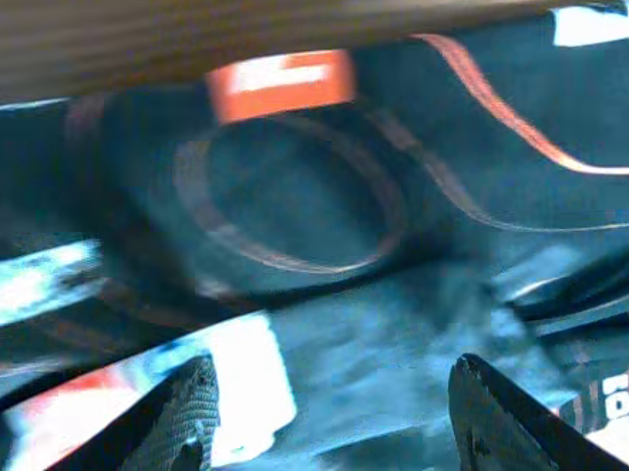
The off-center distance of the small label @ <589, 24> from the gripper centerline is 59 mm to the right.
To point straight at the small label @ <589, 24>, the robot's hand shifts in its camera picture up.
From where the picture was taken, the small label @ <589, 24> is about 104 mm away.
